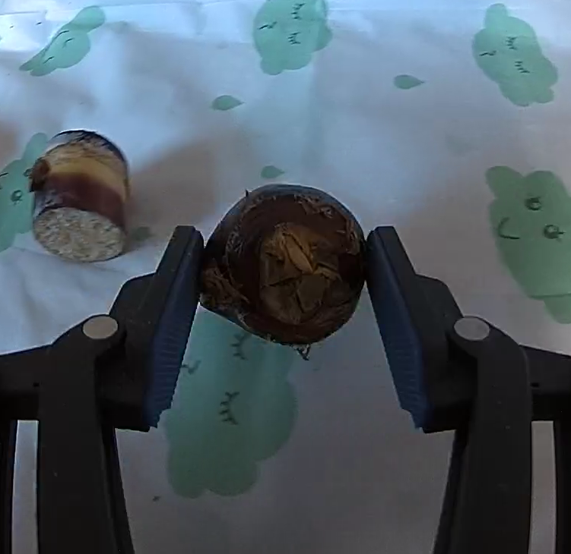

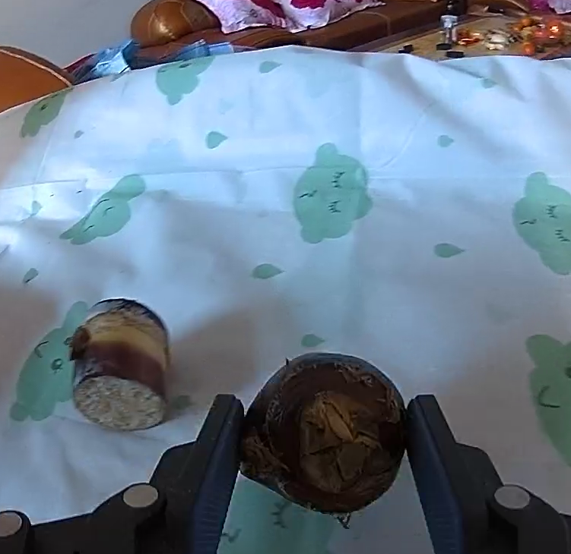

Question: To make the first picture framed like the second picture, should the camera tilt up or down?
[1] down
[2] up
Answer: 2

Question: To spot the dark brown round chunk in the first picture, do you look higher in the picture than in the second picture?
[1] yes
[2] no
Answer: 1

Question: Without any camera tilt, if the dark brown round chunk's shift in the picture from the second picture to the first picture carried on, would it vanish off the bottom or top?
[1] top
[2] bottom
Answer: 1

